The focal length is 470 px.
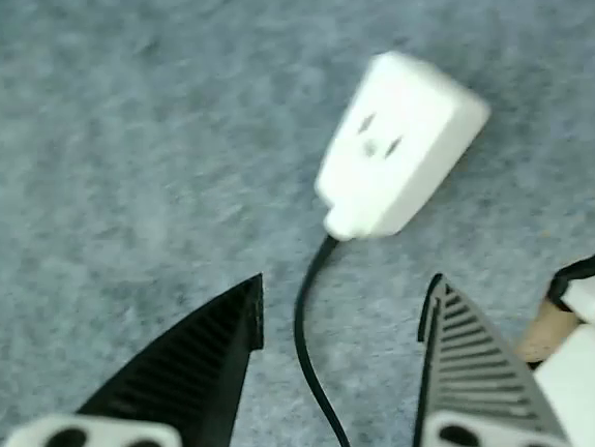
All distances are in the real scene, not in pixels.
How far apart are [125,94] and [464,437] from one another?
12.5 cm

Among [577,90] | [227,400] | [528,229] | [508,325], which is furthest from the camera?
[508,325]

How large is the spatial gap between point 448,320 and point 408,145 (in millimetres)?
46

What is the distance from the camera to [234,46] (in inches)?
5.38

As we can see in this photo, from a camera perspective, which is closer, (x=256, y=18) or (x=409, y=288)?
(x=256, y=18)

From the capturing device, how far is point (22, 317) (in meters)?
0.17

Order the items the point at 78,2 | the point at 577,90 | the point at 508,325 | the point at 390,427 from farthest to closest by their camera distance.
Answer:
the point at 390,427, the point at 508,325, the point at 577,90, the point at 78,2

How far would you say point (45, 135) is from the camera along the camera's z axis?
143 mm

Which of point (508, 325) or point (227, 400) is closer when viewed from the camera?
point (227, 400)

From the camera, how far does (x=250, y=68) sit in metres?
0.14

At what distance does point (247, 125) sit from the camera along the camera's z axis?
0.485 ft

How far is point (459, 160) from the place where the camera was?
16.0 centimetres

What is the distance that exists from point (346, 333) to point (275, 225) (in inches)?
2.30

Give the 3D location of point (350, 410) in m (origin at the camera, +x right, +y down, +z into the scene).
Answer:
(0.024, 0.084, 0.213)

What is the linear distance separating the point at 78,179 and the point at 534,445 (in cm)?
14.2

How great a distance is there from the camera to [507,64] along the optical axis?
0.15m

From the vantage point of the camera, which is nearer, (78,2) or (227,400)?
(227,400)

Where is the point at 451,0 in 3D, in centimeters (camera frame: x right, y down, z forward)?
(4.4, -6.4, 13.7)

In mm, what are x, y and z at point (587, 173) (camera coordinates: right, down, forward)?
(101, -18, 167)

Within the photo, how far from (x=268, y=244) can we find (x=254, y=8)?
0.08m

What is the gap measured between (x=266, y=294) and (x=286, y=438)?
81 mm

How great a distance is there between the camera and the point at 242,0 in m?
0.13

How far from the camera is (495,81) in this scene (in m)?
0.15
